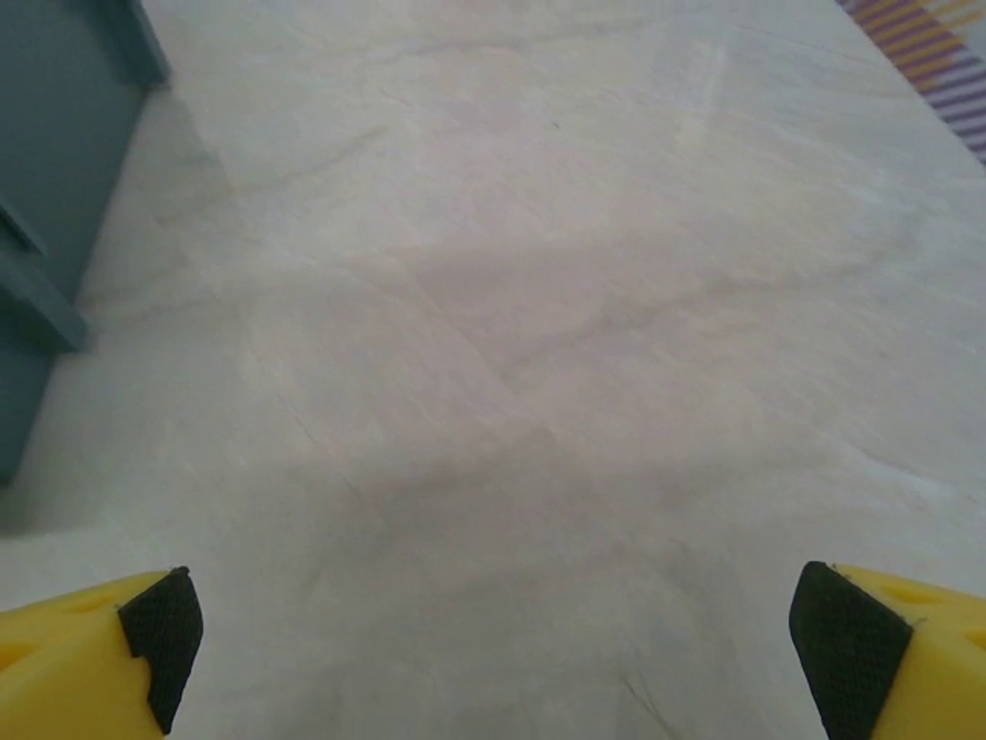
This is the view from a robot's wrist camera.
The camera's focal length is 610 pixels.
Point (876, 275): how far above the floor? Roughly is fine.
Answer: about 0cm
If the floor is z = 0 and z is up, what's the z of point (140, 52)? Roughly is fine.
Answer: about 2cm
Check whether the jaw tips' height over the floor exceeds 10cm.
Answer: no
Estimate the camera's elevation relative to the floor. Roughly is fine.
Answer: about 16cm
